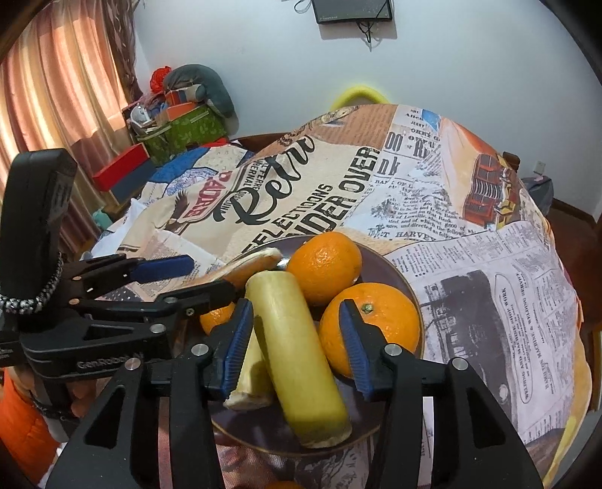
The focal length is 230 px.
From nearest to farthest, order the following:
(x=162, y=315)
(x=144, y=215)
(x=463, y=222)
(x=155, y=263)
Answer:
(x=162, y=315)
(x=155, y=263)
(x=463, y=222)
(x=144, y=215)

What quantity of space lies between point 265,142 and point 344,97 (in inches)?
25.38

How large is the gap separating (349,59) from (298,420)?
1441 millimetres

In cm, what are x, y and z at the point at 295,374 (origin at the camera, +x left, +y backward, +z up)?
(0.0, -11.8, -7.0)

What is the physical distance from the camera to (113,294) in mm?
242

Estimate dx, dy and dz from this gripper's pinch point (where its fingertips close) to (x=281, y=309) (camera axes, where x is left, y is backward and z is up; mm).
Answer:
(9, -5, 1)

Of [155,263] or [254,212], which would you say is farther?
[254,212]

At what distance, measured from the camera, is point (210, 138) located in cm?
141.5

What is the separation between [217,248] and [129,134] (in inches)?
70.17

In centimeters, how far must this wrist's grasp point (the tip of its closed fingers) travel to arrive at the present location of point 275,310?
1.3

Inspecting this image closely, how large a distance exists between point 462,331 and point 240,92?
169.2 cm

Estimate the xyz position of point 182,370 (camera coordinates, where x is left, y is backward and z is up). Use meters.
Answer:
(0.036, -0.062, -0.039)

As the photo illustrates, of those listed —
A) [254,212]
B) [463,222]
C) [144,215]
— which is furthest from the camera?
[144,215]

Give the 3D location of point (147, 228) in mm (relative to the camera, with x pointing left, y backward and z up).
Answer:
(260, -353, 37)

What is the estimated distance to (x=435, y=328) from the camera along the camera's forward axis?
155mm

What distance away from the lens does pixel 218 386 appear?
0.199ft

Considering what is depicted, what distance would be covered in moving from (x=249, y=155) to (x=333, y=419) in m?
0.940

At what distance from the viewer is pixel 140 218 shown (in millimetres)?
375

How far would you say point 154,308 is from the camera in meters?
0.100

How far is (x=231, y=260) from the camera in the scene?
246 mm

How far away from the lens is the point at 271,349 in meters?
0.128

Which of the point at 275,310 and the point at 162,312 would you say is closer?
the point at 162,312

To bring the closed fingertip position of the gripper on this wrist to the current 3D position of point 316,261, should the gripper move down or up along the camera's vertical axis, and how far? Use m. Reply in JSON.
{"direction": "up", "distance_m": 0.028}

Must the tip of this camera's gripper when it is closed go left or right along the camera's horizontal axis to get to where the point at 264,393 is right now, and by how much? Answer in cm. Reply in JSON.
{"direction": "left", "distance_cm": 2.0}

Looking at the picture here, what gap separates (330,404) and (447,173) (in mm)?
384

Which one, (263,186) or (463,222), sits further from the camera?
(263,186)

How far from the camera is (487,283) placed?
164mm
